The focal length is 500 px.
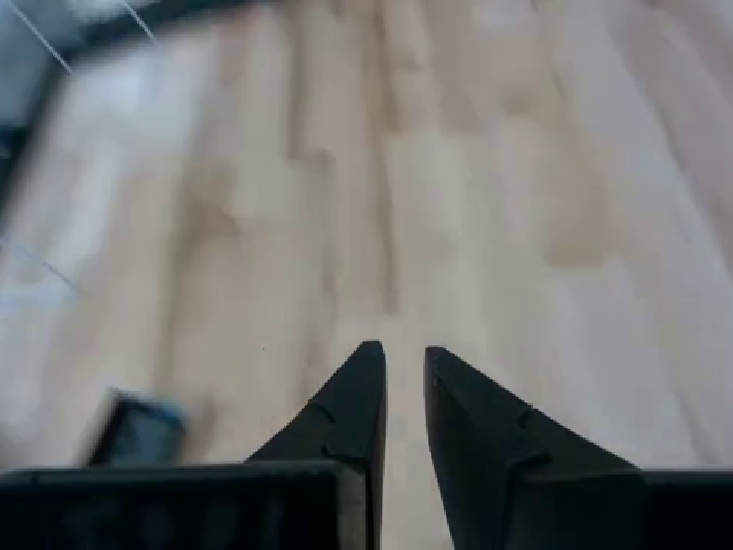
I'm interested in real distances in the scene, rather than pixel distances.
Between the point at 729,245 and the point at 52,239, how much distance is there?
20.69 inches

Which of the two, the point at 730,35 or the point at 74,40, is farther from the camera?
the point at 74,40

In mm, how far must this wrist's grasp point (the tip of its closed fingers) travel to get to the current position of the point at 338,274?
229

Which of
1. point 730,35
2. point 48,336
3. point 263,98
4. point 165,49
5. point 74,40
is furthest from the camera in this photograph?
point 74,40

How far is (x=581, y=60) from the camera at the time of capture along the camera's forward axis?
369 millimetres

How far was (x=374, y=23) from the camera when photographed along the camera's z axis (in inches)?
18.68

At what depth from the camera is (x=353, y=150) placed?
0.394 m

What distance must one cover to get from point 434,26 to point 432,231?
22.6cm

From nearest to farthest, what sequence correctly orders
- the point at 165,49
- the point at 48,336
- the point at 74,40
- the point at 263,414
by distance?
the point at 263,414
the point at 48,336
the point at 165,49
the point at 74,40

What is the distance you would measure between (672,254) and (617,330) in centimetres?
5.6

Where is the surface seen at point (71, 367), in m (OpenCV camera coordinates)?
(-0.223, 0.070, 0.368)

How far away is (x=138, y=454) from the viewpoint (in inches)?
11.87

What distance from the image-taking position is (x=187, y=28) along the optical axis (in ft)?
1.924

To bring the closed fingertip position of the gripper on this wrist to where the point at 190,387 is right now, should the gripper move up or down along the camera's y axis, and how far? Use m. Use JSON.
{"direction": "down", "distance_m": 0.054}

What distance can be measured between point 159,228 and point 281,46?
9.05 inches

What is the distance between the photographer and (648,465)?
0.227m

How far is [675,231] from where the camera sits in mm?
279

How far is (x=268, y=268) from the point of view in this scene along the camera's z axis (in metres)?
0.358

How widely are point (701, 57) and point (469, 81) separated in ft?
0.515

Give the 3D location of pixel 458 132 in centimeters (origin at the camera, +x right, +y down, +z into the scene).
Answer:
(6.9, -10.6, 37.0)

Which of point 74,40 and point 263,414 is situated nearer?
point 263,414

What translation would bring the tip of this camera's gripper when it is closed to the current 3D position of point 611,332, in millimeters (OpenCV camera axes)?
(121, 10, 152)

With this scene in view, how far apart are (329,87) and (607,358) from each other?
32.6 cm

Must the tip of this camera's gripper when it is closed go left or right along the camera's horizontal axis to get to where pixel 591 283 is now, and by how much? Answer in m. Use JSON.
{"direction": "right", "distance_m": 0.118}

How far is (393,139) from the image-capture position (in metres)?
0.387

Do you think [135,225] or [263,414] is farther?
[135,225]

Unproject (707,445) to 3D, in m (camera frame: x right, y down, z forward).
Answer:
(0.155, 0.077, 0.223)
